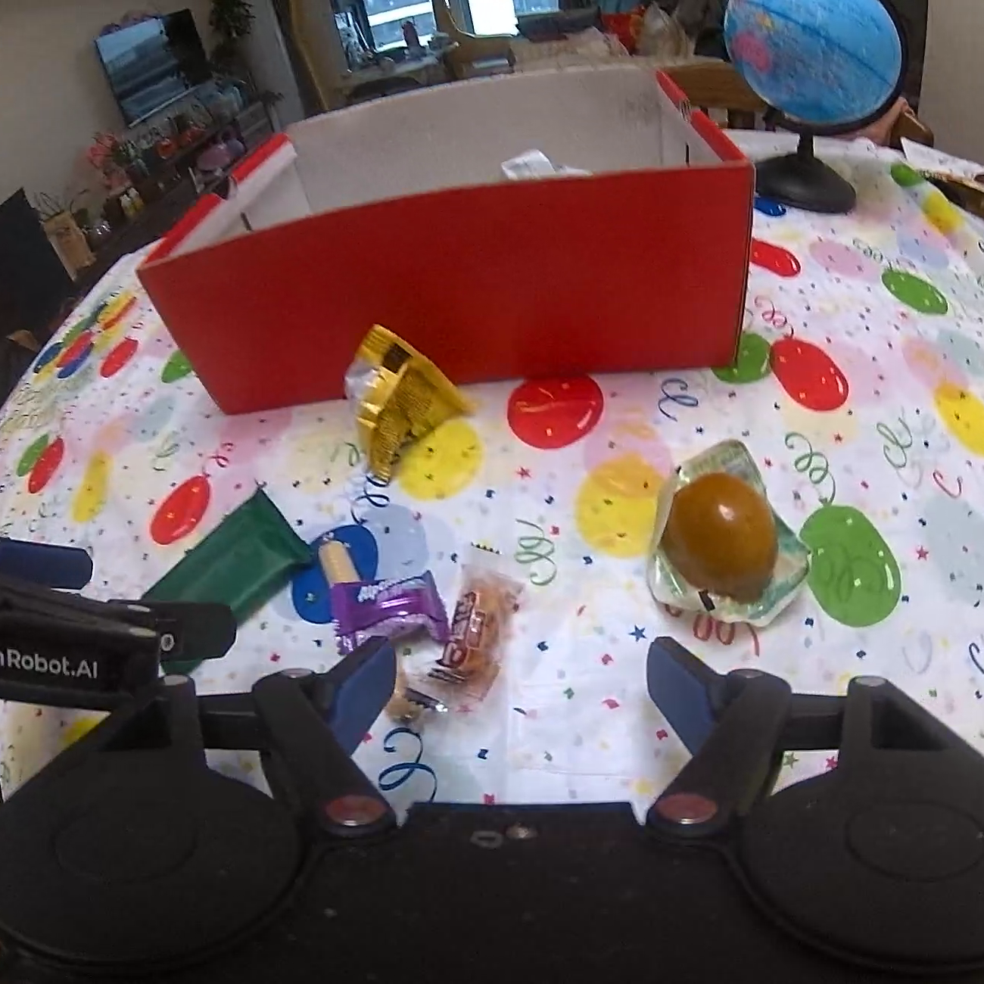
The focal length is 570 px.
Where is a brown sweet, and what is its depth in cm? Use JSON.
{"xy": [717, 537], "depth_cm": 17.6}
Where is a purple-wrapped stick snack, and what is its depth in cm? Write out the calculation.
Position in the image: (403, 606)
Opposite edges: (333, 621), (443, 605)
Size in the image = √((443 - 333)² + (621 - 605)²) = 111 px
Physical size ≈ 4.0 cm
Distance = focal length · physical size / size in the image = 570 · 4.0 / 111 = 20.5 cm
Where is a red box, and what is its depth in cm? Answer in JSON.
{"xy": [381, 213], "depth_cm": 18.7}
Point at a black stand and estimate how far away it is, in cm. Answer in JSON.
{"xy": [798, 179], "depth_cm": 35.5}
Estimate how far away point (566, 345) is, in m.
0.250
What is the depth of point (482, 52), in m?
3.235
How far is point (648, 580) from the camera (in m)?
0.200
